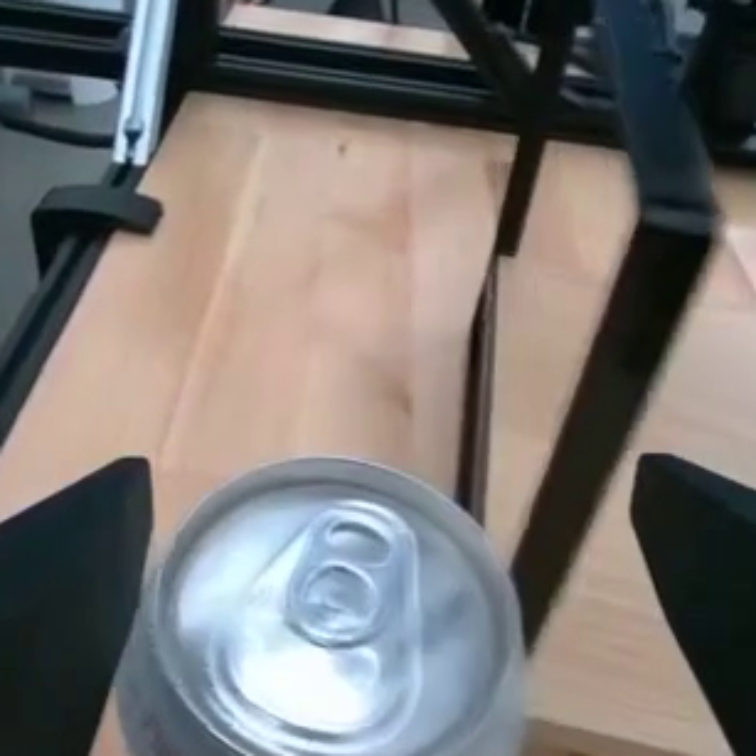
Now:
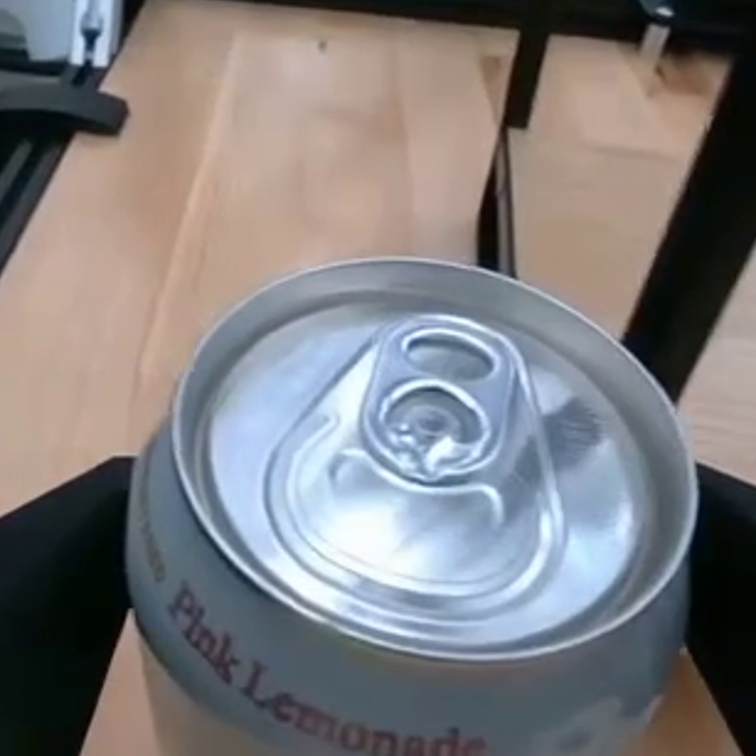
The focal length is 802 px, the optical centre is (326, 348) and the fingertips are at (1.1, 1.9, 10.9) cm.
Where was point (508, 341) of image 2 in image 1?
[408, 528]
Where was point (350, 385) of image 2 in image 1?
[284, 562]
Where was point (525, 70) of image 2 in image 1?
[517, 191]
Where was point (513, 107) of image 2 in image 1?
[503, 231]
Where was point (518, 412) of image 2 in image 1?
[403, 591]
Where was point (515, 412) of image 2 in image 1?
[401, 592]
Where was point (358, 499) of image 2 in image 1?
[277, 653]
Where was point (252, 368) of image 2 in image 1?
[216, 540]
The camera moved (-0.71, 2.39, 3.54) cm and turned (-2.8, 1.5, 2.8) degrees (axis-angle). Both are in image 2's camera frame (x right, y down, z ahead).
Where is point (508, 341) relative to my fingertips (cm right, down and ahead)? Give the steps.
Match in image 1: (408, 528)
Lens distortion: small
Without the rotation = (408, 528) rotated by (2.8, -1.5, -2.8) degrees = (394, 483)
Parallax in y = 483 - 341 = 142 px
Pixels from centre = 483 - 348 = 135 px
Depth = (focal length * move down - pixels from centre * move ahead) / parallax = (802 * 2.39 - 135 * 3.54) / 142 = (1916.78 - 477.9) / 142 = 1438.88 / 142 = 10.1 cm
Right of the camera = (x - centre x) * depth / focal length = (508 - 326) * 10.1 / 802 = 2.3 cm
Down from the camera = (y - centre y) * depth / focal length = (341 - 348) * 10.1 / 802 = -0.1 cm
Offset = (right, down, depth) - fingertips = (2.3, -0.1, 10.1) - (1.1, 1.9, 10.9) = (1.2, -2.0, -0.8) cm
Would closing now pinch that exact spot? no
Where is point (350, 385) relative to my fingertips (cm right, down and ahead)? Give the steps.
Match in image 1: (284, 562)
Lens distortion: small
Without the rotation = (284, 562) rotated by (2.8, -1.5, -2.8) degrees = (273, 523)
Parallax in y = 523 - 385 = 138 px
Pixels from centre = 523 - 348 = 175 px
Depth = (focal length * move down - pixels from centre * move ahead) / parallax = (802 * 2.39 - 175 * 3.54) / 138 = (1916.78 - 619.5) / 138 = 1297.28 / 138 = 9.4 cm
Right of the camera = (x - centre x) * depth / focal length = (350 - 326) * 9.4 / 802 = 0.3 cm
Down from the camera = (y - centre y) * depth / focal length = (385 - 348) * 9.4 / 802 = 0.4 cm
Offset = (right, down, depth) - fingertips = (0.3, 0.4, 9.4) - (1.1, 1.9, 10.9) = (-0.8, -1.5, -1.5) cm
Would closing now pinch that exact spot? no
